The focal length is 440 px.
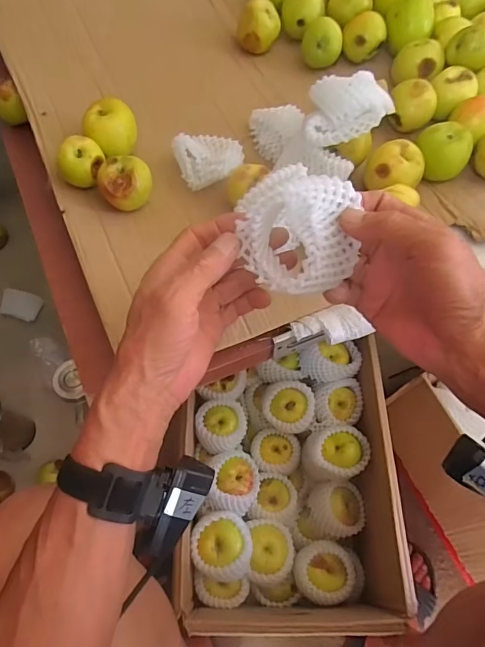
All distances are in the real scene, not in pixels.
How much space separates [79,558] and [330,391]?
18.46 inches

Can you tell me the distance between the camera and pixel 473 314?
27.0cm

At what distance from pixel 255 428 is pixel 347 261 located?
43.6cm

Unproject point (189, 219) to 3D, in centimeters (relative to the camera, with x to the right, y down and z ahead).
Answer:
(-6.5, -12.4, 53.4)

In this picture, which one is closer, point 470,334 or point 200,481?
point 470,334

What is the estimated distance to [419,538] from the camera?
74.9 centimetres

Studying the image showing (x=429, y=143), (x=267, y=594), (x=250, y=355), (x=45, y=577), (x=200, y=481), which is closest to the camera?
(x=45, y=577)

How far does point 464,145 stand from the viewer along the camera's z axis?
53.7cm

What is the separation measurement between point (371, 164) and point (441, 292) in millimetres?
312

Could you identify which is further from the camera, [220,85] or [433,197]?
[220,85]

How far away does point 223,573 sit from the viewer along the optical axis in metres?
0.541

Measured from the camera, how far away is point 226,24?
723 millimetres

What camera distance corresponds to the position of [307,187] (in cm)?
29.0

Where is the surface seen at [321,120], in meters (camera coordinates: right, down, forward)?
(0.085, -0.219, 0.499)

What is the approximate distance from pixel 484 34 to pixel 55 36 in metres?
0.580

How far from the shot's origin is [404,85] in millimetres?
584

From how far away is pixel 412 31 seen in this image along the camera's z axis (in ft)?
2.135

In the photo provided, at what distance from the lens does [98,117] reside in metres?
0.513

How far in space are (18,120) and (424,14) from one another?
57.9 cm

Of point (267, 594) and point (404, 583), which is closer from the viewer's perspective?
point (404, 583)

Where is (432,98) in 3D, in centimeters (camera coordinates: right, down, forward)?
(23.2, -27.4, 57.0)

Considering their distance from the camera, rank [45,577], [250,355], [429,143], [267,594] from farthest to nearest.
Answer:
[267,594] > [429,143] > [250,355] > [45,577]

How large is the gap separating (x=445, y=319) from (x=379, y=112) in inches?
12.23
